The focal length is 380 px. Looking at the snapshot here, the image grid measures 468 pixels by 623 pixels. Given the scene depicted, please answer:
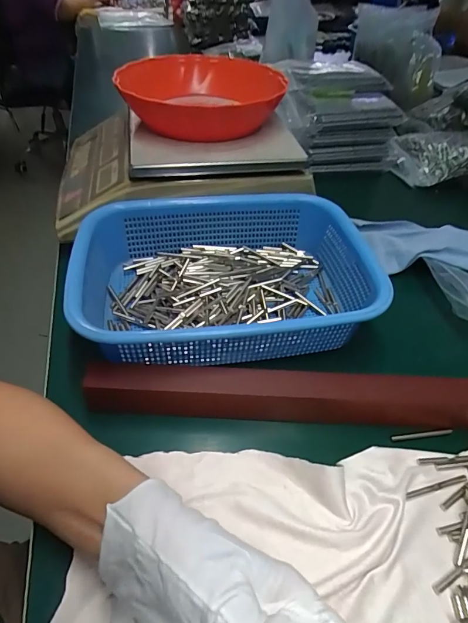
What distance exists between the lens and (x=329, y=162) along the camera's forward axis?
0.62 m

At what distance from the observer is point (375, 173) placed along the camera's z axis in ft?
2.13

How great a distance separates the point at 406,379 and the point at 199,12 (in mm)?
1140

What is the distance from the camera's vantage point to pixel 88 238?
42.3 centimetres

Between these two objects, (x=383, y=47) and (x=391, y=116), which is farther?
(x=383, y=47)

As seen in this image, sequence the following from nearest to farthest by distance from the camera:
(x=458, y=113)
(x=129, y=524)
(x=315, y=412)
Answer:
(x=129, y=524), (x=315, y=412), (x=458, y=113)

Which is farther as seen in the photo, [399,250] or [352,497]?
[399,250]

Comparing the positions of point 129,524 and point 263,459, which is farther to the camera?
point 263,459

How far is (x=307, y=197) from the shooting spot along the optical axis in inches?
17.19

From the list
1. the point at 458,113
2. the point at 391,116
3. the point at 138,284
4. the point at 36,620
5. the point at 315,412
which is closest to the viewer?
the point at 36,620

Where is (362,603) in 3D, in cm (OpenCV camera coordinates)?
(8.0, 18.3, 23.5)

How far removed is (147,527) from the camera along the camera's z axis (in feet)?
0.62

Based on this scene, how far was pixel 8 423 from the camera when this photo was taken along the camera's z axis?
255mm

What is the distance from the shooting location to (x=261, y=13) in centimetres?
108.7

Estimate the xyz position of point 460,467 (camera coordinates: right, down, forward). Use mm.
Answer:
(177, 123, 296)

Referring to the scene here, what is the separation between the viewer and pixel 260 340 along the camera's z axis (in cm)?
32.8

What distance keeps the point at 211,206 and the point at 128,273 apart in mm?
122

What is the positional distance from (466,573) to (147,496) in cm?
21.5

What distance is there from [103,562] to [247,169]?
0.38m

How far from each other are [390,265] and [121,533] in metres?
0.40

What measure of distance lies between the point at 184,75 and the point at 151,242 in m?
0.27

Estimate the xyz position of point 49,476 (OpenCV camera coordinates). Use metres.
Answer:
(-0.112, 0.100, 0.229)

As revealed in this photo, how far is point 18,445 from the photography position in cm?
24.2
